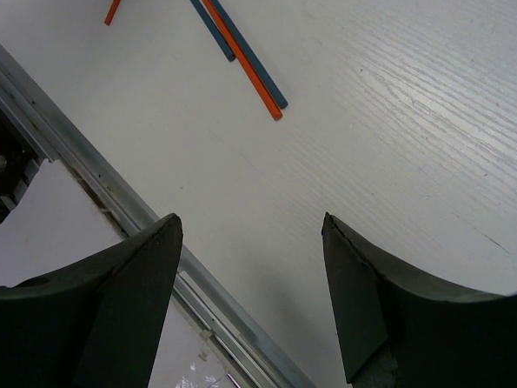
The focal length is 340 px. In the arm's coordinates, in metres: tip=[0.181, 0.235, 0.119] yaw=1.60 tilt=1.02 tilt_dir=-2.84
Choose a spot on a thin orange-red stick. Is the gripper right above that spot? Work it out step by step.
Thin orange-red stick: at (112, 10)
Going straight down, the gripper lands at: (316, 218)
Gap right in the picture ~ -0.202 m
Gap up in the picture ~ 0.198 m
Picture right, in the arm's axes = (cos(yaw), sin(yaw)) = (cos(1.60), sin(1.60)) = (-0.029, 1.000)
Picture up, in the arm's axes = (-sin(yaw), cos(yaw)) = (-1.000, -0.029)
Move = gap right * picture right + gap up * picture up = -0.202 * (-0.029, 1.000) + 0.198 * (-1.000, -0.029) = (-0.192, -0.208) m
New position = tip + move = (0.181, 0.235) + (-0.192, -0.208) = (-0.011, 0.027) m
Length of the move = sqrt((-0.192)**2 + (-0.208)**2) = 0.283 m
Lined up (within 0.02 m)? 0.283 >= 0.02, so no
